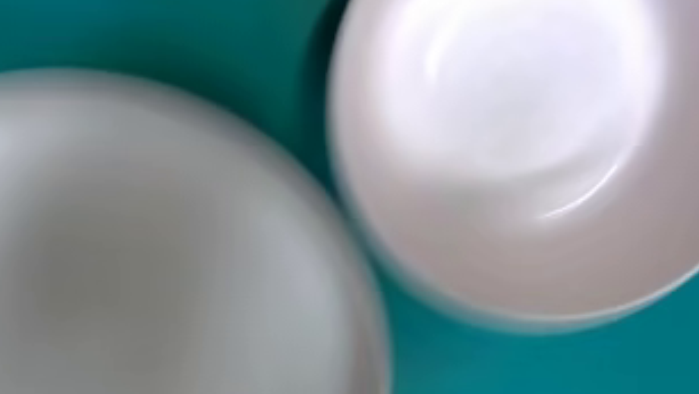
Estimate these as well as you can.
> So how far away from us is point 215,358 in this picture (meters)? A rough figure will do.
Roughly 0.24 m from the viewpoint.
> need distance point 652,21 to point 39,181
(in meters) A rough figure will do.
It comes to 0.19 m.
> What depth would a depth sensor at the camera report for point 652,21 (meters)? A rough figure will do.
Around 0.23 m.
> What depth would a depth sensor at the camera report for point 579,354 (meters)? A rough figure will do.
Depth: 0.26 m.
> Quick one: depth of point 556,124 (meters)? A rough figure will do.
Maybe 0.23 m.
> How far do you reckon point 556,124 is from point 579,354 (meters)? A rough figure will do.
Best guess: 0.08 m.
